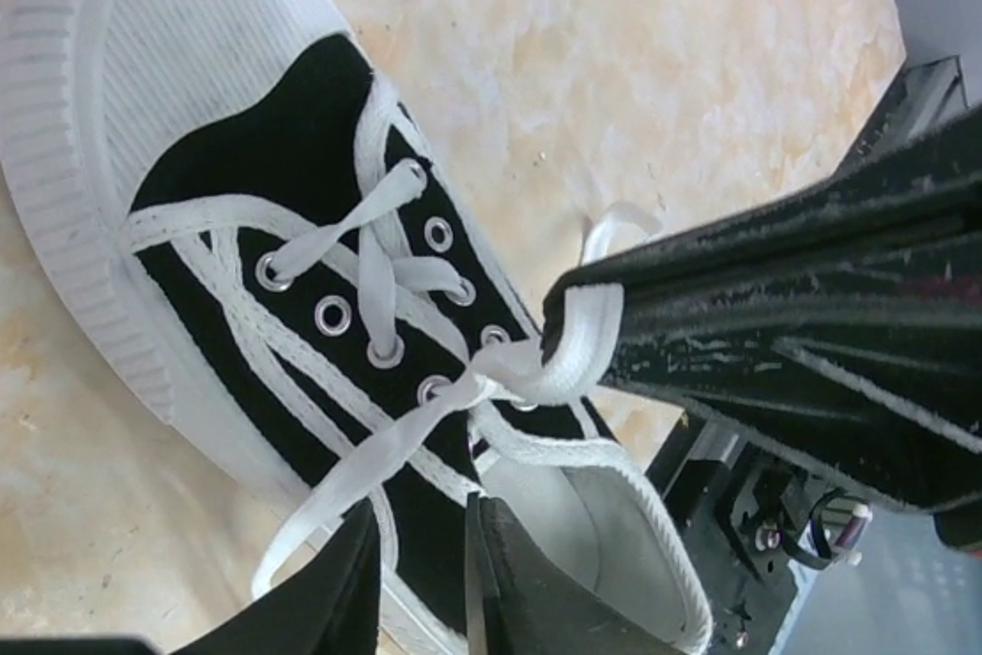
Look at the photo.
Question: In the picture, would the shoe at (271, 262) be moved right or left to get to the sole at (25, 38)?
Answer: left

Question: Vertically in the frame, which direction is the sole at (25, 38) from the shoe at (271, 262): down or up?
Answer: up

